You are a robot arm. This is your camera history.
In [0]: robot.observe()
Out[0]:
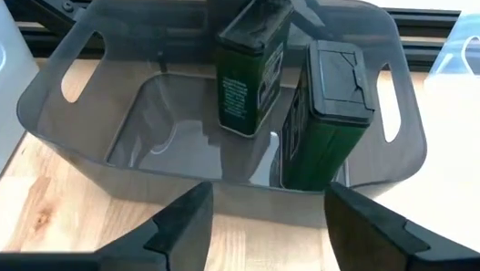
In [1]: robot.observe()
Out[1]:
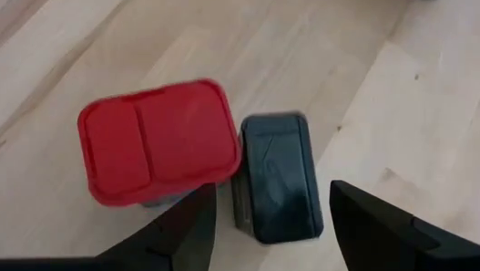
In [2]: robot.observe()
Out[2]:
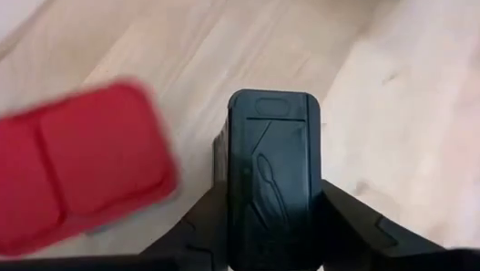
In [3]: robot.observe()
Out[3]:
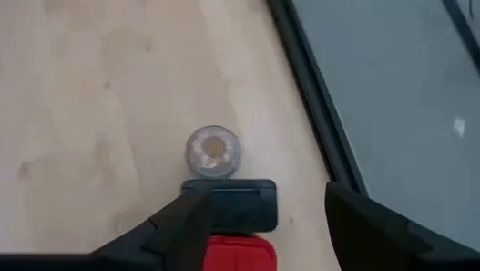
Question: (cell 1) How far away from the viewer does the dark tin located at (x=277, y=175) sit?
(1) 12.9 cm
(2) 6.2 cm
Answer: 1

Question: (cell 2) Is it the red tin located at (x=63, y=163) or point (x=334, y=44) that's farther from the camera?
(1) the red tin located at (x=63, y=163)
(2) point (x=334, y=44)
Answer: 2

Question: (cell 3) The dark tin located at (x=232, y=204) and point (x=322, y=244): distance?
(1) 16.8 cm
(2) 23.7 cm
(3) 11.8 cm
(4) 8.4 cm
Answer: 3

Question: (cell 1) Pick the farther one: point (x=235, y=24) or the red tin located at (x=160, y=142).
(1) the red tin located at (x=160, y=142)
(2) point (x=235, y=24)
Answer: 2

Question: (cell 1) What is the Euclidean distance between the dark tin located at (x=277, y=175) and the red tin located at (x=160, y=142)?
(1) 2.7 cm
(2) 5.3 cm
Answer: 2

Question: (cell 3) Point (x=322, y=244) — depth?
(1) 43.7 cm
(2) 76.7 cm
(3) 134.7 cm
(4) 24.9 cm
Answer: 4

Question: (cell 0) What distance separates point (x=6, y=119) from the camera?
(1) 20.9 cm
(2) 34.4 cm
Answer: 1

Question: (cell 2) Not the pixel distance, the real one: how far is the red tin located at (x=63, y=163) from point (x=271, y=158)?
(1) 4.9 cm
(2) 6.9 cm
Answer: 2

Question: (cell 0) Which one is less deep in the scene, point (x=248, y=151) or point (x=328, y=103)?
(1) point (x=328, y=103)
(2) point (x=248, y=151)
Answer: 1

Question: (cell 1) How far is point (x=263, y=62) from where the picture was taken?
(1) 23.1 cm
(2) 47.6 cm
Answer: 1

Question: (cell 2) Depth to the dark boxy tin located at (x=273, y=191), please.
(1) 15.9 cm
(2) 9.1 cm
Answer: 2

